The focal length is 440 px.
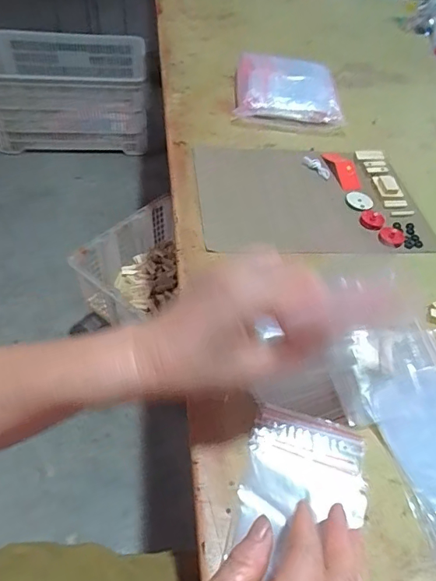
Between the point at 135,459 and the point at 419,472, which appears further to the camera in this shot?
the point at 135,459

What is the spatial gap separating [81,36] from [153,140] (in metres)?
0.605

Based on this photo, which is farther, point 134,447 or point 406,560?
point 134,447

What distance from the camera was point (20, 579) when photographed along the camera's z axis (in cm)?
38.8

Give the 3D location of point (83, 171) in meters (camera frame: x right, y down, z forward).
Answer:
(-0.567, -0.501, 1.851)

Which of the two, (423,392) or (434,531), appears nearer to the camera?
(434,531)

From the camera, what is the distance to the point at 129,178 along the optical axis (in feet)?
6.167

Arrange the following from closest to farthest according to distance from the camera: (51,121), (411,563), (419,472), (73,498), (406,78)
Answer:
(411,563) < (419,472) < (406,78) < (73,498) < (51,121)

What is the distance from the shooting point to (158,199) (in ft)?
3.912

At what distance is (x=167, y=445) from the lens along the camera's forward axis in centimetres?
106.3

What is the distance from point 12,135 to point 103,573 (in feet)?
6.288

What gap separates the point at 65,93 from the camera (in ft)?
5.769

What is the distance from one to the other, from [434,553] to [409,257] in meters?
0.309

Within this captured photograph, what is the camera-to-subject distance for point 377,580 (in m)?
0.288

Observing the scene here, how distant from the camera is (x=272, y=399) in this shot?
36.8 centimetres

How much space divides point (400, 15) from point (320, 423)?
1196 millimetres

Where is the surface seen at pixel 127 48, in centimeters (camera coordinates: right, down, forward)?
(-43.1, -115.0, 208.5)

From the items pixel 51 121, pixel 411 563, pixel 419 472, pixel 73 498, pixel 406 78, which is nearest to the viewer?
pixel 411 563

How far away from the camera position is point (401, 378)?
0.385 metres

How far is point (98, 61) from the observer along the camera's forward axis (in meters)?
2.102

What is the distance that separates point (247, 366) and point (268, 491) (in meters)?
0.110

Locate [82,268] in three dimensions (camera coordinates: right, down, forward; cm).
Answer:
(-32.0, -5.3, 103.7)

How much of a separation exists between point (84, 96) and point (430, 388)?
1817 millimetres
